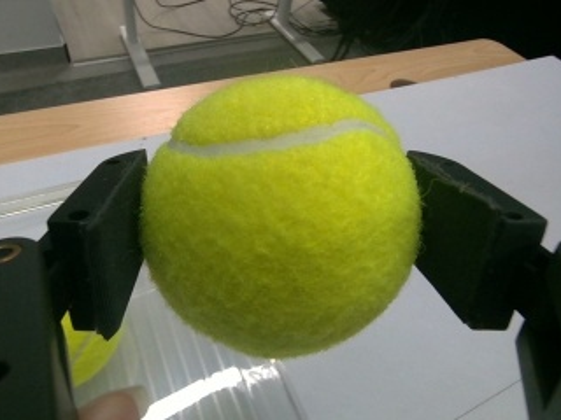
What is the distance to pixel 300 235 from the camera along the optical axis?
75mm

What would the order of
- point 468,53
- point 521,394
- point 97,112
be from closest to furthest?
1. point 521,394
2. point 97,112
3. point 468,53

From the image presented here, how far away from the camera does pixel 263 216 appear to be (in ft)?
0.25

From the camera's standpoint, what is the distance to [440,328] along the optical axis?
0.27 meters

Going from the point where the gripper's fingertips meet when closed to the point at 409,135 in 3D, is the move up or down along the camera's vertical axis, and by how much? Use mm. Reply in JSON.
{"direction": "up", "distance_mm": 73}

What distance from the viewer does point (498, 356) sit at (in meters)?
0.26

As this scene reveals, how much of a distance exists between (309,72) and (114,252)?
18.56 inches

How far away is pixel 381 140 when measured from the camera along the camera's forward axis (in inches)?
3.47

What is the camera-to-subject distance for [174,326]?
23.2 centimetres

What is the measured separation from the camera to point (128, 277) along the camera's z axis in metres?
0.09

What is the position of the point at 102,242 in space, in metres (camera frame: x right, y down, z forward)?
(-0.036, 0.007, 0.075)

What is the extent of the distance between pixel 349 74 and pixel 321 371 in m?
0.41

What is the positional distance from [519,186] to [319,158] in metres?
0.38

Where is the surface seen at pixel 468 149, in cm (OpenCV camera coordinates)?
(19.3, -6.2, 40.6)

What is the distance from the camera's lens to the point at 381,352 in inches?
9.71

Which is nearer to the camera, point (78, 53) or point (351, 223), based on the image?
point (351, 223)

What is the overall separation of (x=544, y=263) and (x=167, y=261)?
0.08 metres

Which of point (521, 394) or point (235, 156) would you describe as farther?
point (521, 394)

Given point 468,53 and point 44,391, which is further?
point 468,53

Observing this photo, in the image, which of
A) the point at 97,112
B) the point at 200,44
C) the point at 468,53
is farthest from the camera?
the point at 200,44

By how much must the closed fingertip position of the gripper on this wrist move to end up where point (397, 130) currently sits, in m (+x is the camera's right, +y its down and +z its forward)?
(0.125, -0.079, 0.302)

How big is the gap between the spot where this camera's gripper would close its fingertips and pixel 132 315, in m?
0.17

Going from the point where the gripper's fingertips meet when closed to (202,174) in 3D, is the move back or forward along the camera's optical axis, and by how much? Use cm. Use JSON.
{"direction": "back", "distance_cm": 2.8}

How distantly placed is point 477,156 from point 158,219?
1.288 ft

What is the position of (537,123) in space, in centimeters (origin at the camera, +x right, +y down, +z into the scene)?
(29.6, -10.0, 46.2)

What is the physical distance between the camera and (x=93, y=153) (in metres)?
0.32
